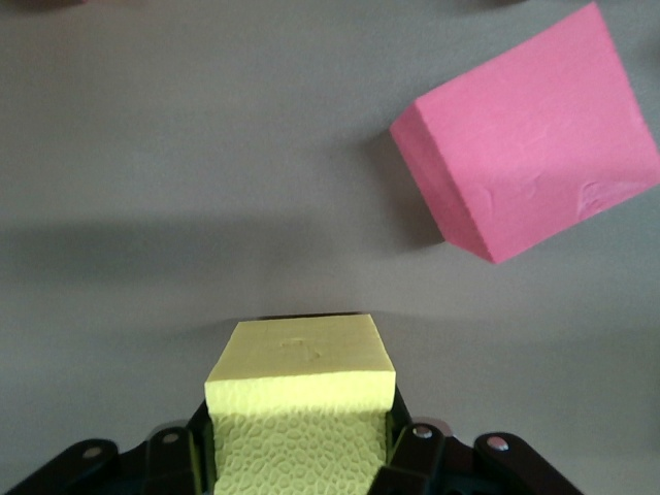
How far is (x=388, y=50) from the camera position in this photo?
0.572 feet

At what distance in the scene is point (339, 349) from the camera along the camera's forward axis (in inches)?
5.73

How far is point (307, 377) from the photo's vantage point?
12.4 cm

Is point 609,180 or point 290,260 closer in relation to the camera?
point 609,180

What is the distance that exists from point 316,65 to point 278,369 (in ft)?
0.424

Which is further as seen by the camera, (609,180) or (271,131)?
(271,131)

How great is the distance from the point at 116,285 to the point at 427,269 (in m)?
0.151

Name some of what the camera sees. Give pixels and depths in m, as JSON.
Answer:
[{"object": "yellow block", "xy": [301, 396], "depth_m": 0.125}, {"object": "red block", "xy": [531, 134], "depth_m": 0.122}]

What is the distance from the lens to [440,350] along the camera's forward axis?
0.641 ft

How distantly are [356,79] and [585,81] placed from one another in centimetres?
9.0

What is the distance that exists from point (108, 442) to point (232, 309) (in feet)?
0.292

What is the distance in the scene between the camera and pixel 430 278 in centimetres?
19.0

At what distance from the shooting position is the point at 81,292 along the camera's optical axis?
0.194 meters

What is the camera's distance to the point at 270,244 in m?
0.189

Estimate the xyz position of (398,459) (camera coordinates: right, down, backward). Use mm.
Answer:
(17, 53, -100)

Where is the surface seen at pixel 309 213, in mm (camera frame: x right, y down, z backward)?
(-10, -16, -186)

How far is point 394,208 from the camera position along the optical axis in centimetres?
18.5
